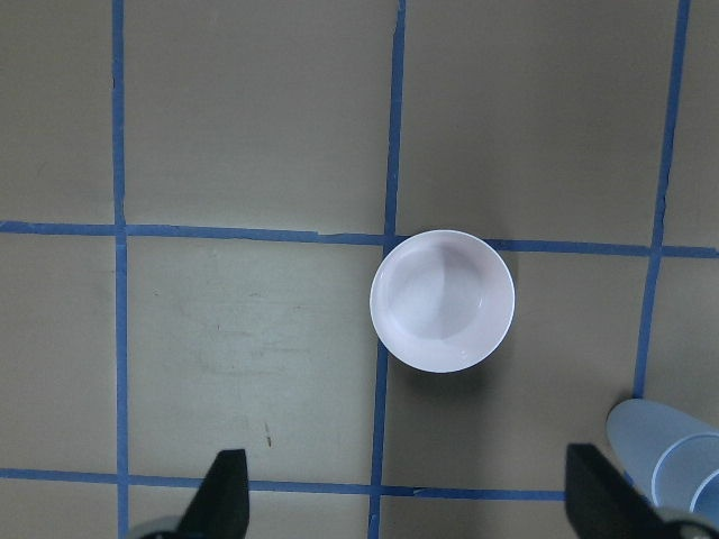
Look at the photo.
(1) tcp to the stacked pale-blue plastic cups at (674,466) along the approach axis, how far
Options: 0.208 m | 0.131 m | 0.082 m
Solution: 0.208 m
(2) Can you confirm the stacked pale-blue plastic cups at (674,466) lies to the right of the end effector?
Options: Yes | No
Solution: Yes
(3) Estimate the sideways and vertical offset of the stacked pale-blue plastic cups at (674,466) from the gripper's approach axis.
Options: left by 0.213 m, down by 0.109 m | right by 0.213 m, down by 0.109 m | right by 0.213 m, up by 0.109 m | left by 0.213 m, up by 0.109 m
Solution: right by 0.213 m, down by 0.109 m
